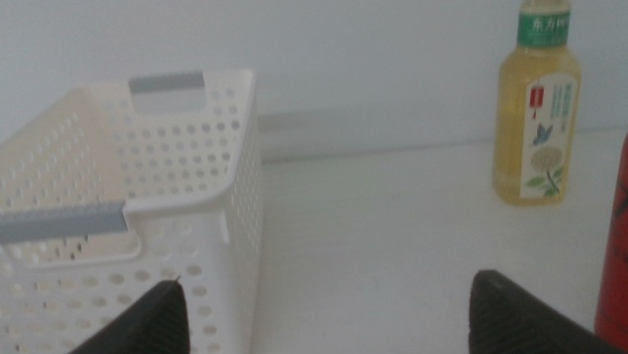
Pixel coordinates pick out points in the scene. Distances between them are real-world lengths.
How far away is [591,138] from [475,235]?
0.843 ft

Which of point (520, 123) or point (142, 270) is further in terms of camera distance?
point (520, 123)

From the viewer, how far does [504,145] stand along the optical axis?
477 mm

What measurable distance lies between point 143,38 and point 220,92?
5.36 inches

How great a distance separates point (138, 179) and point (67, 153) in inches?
4.05

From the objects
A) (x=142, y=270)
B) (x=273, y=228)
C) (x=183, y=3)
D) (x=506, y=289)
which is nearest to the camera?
(x=506, y=289)

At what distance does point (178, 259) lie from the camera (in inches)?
11.07

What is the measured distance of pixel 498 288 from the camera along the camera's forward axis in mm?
104

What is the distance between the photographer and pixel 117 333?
0.294 ft

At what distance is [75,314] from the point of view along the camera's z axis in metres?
0.298

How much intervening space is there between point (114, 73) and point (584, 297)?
51.9 cm

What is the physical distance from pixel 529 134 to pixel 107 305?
0.369 metres

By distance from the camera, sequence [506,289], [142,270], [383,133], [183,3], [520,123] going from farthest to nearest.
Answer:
1. [383,133]
2. [183,3]
3. [520,123]
4. [142,270]
5. [506,289]

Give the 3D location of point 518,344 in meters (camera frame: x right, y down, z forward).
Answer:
(0.038, 0.031, 0.093)

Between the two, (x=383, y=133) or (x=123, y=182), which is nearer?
(x=123, y=182)

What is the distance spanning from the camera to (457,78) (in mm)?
607

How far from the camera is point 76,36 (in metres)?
0.564

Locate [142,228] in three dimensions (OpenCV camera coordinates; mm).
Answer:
(-89, 27, 264)

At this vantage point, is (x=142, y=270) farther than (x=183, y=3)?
No

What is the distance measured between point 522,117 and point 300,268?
0.237m

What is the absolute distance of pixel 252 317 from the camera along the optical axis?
0.377m

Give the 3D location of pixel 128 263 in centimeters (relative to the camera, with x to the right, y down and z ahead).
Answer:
(-10.2, 4.8, 28.1)

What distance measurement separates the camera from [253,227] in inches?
15.98
